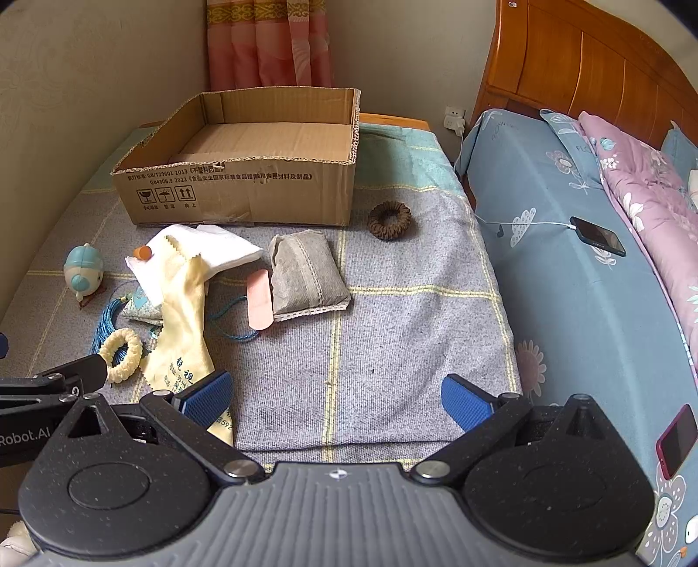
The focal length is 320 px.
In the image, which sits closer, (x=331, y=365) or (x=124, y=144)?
(x=331, y=365)

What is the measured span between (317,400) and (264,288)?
0.104m

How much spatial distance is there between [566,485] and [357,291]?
242mm

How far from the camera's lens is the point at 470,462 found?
0.057 meters

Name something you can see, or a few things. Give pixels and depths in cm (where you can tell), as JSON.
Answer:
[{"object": "brown ring", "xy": [389, 220]}, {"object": "open cardboard box", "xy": [244, 196], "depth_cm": 28.8}, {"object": "cream knitted ring", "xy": [122, 356]}, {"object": "grey sachet", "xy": [306, 271], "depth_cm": 26.3}, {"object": "red phone", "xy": [676, 441]}, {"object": "cable", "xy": [538, 223]}]

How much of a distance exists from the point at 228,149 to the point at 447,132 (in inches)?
45.90

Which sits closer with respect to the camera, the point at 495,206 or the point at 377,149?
the point at 377,149

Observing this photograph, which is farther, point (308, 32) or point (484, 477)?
point (308, 32)

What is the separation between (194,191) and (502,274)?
2.571 feet

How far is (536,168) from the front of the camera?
0.685 metres

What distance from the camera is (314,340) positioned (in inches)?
9.86

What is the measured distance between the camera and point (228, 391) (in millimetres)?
122

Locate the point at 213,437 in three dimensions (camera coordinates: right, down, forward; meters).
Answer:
(-0.029, 0.032, 0.067)

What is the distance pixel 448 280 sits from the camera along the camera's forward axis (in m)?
0.285

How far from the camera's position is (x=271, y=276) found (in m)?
0.283

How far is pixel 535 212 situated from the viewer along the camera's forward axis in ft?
2.165

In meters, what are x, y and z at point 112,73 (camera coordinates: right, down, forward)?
(-0.399, -0.403, 0.363)

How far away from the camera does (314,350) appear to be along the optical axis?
9.68 inches
